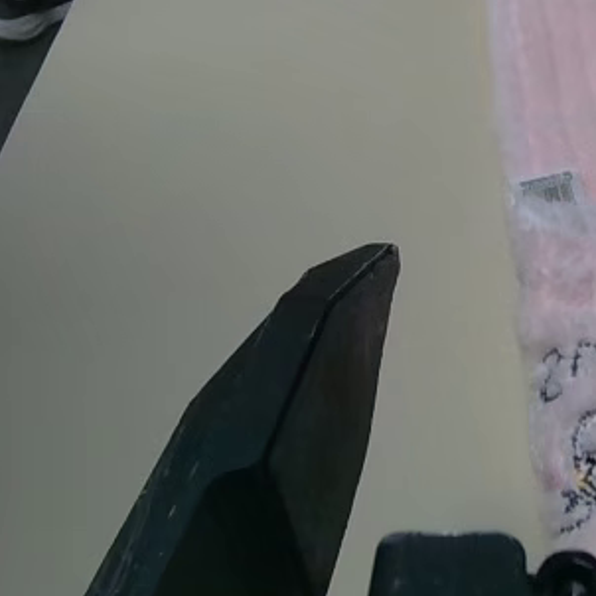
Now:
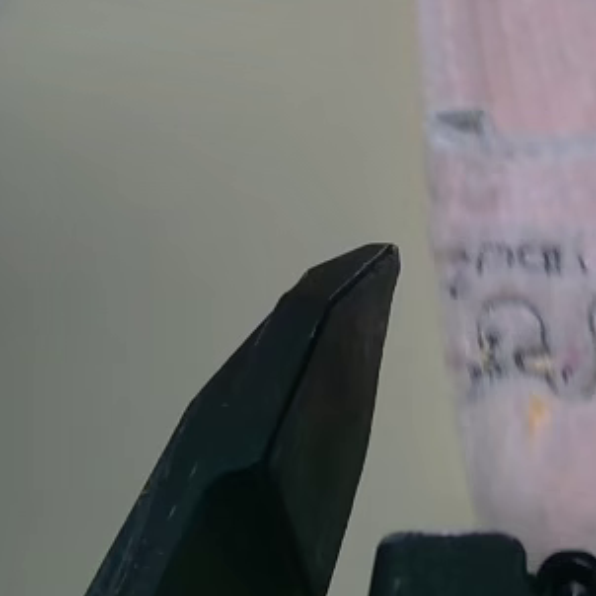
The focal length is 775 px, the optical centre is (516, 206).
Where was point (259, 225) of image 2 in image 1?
hidden
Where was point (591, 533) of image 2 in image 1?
out of view
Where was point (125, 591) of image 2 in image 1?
on the gripper
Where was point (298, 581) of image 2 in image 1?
on the gripper
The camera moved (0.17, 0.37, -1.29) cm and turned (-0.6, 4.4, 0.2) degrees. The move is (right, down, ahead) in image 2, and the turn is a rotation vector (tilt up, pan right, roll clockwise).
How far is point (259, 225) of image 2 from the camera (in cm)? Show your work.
In image 1: hidden, so can't triangulate
Estimated depth: about 22.8 cm
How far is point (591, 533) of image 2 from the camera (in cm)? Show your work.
In image 1: out of view, so can't triangulate
Estimated depth: about 17.3 cm
